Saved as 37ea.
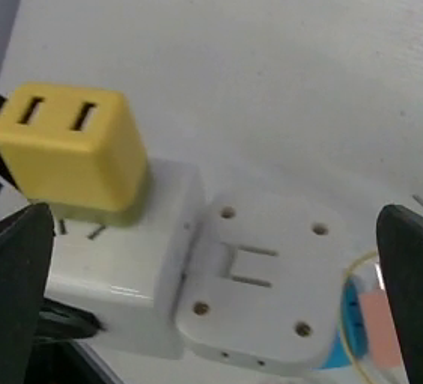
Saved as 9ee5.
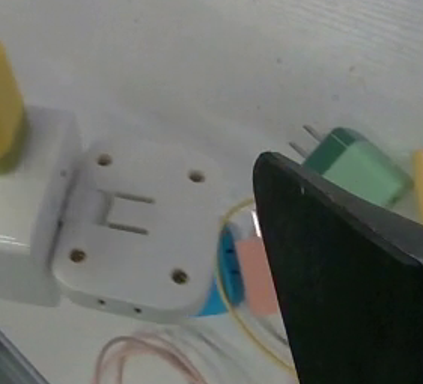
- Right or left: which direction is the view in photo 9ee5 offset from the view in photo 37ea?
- right
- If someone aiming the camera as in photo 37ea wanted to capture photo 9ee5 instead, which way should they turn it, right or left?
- right
